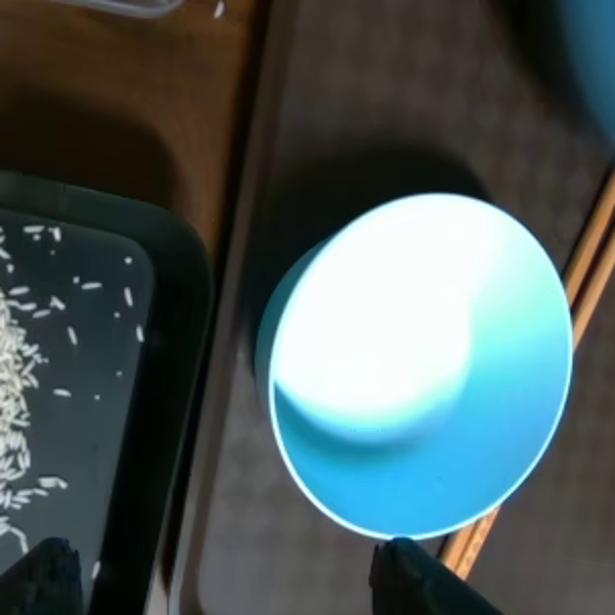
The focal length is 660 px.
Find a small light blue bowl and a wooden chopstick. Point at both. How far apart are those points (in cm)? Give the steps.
Small light blue bowl: pixel (410, 471), depth: about 25.9 cm
Wooden chopstick: pixel (605, 237), depth: about 29.6 cm
Difference across the image: about 13.9 cm
Depth difference = 29.6 - 25.9 = 3.7 cm
Total distance = sqrt(difference across the image^2 + depth difference^2) = sqrt(13.9^2 + 3.7^2) = 14.4 cm
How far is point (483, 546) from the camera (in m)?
0.301
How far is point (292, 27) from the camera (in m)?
0.239
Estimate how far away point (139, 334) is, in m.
0.240
